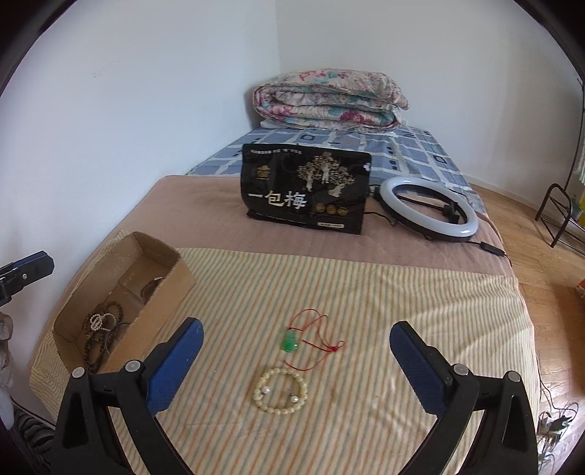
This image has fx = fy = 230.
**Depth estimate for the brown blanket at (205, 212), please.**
Its depth is about 481 millimeters.

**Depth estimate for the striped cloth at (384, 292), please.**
Its depth is about 304 millimeters.

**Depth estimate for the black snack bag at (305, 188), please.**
Its depth is about 383 millimeters.

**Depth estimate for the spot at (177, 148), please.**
Its depth is about 643 millimeters.

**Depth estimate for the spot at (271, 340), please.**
Its depth is about 267 millimeters.

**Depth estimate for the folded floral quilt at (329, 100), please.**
Its depth is about 864 millimeters.

